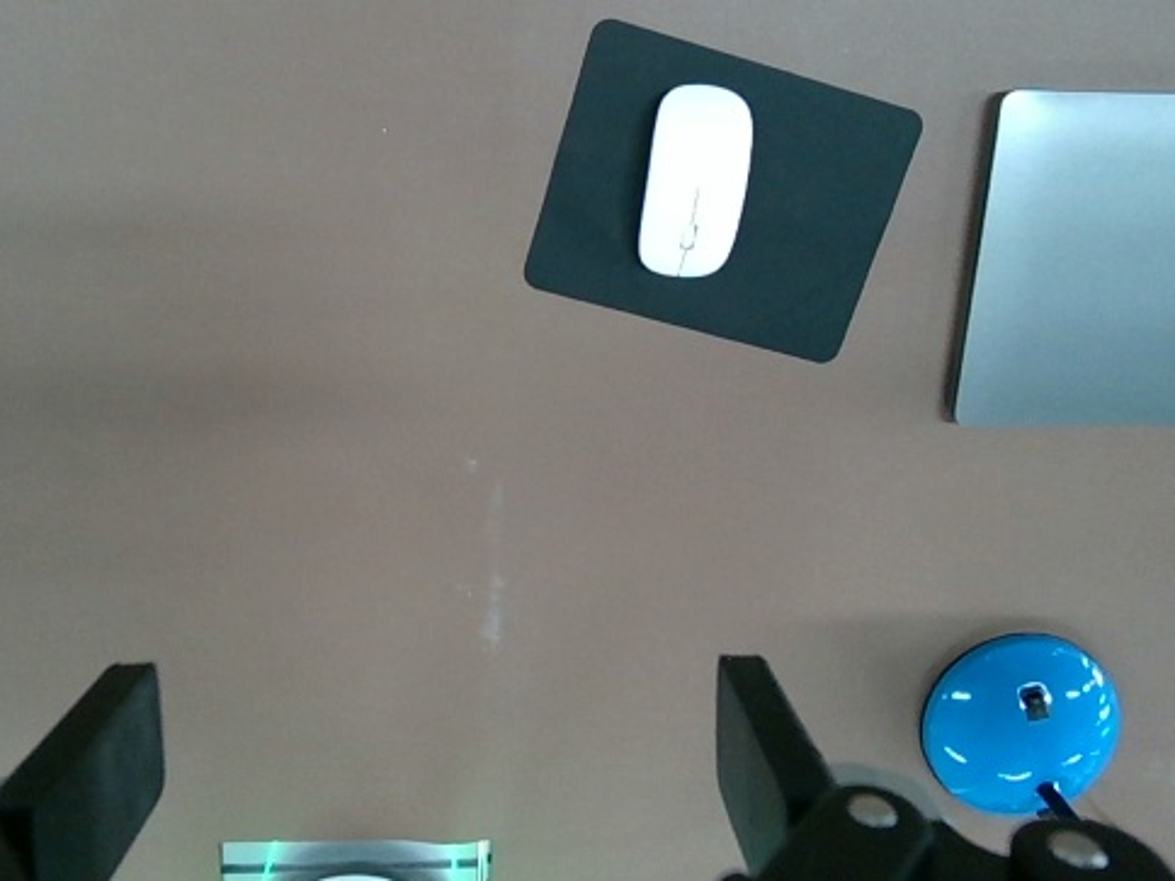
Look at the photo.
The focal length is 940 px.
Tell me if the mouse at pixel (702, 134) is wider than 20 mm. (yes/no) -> Yes.
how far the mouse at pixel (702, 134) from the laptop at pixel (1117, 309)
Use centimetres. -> 29.7
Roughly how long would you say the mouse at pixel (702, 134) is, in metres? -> 0.112
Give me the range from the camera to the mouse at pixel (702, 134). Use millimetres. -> 534
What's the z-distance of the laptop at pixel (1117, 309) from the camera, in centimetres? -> 58.9
